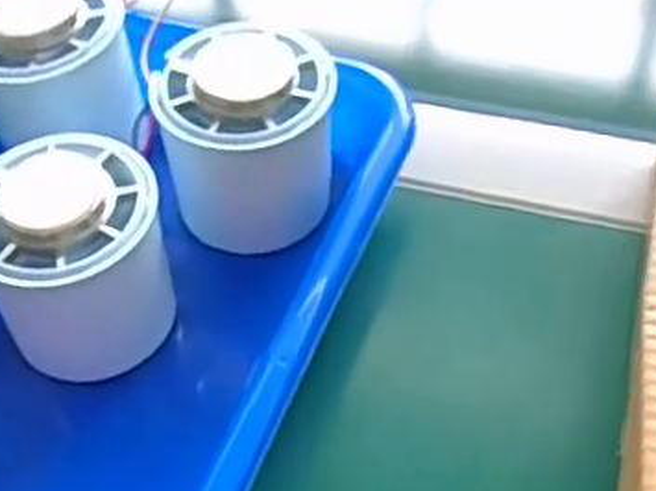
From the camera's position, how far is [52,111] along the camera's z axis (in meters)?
0.34

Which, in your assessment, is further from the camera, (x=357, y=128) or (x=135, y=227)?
(x=357, y=128)

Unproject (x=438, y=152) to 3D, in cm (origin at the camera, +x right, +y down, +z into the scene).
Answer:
(8.0, -6.8, 78.0)

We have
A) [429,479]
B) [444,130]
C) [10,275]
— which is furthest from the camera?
[444,130]

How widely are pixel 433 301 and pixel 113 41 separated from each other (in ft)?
0.44

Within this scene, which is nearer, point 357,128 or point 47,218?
point 47,218

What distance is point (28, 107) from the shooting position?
33.6 cm

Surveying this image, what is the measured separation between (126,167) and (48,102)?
0.181ft

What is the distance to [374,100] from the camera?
1.189ft

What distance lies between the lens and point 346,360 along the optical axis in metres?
0.34

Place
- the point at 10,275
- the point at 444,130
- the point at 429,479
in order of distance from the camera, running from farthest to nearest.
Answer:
1. the point at 444,130
2. the point at 429,479
3. the point at 10,275

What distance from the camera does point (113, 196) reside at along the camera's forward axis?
0.29 meters

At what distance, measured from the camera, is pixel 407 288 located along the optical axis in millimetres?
352

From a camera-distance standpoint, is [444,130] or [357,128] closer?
[357,128]

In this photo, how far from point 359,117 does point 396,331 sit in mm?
74

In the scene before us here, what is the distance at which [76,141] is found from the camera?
0.31 metres

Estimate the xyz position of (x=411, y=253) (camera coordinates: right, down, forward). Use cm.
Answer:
(2.8, 0.3, 35.8)

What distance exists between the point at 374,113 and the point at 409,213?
0.04 metres

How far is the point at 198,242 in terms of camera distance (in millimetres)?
348

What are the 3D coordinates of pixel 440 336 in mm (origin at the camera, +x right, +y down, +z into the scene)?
(36, 29, 340)

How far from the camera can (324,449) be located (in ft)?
1.05

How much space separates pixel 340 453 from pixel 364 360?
3.3 centimetres
